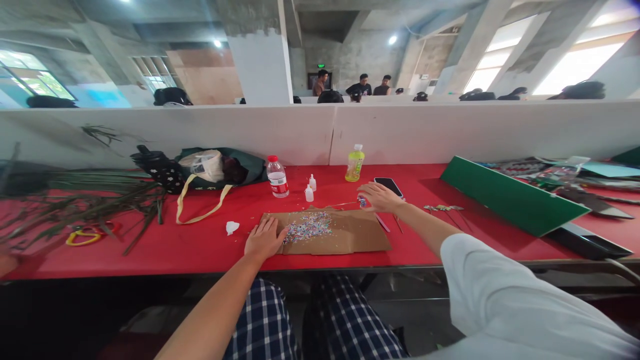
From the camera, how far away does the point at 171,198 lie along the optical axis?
2.184 ft

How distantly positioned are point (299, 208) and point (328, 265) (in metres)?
0.26

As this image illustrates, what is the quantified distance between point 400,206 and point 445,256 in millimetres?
166

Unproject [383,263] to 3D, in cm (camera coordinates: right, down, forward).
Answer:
(17.0, 26.5, 39.3)

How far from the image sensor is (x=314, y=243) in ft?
1.42

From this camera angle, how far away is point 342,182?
74.7 cm

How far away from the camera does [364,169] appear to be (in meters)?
0.85

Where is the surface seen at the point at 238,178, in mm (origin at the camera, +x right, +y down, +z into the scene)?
(-331, -18, 696)

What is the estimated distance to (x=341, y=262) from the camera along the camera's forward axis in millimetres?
394

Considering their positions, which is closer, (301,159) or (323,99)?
(301,159)

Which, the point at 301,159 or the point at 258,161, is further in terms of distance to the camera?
the point at 301,159

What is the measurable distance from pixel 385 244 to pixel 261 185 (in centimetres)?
56.6

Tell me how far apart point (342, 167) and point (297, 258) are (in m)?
0.66

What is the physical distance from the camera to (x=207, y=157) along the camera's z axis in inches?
26.64

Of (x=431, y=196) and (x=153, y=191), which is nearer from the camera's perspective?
(x=431, y=196)

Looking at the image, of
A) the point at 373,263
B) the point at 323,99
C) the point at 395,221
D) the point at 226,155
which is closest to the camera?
the point at 373,263

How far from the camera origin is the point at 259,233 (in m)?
0.44

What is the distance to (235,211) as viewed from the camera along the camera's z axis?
57.3 centimetres

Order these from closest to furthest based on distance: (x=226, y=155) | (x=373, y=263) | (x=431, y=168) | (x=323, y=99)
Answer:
(x=373, y=263) → (x=226, y=155) → (x=431, y=168) → (x=323, y=99)

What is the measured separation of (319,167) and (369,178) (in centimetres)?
28.3

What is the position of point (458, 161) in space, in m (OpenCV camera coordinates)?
(0.596, -0.113, 0.661)

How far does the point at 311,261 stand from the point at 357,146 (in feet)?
1.77

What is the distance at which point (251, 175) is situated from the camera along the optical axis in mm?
656
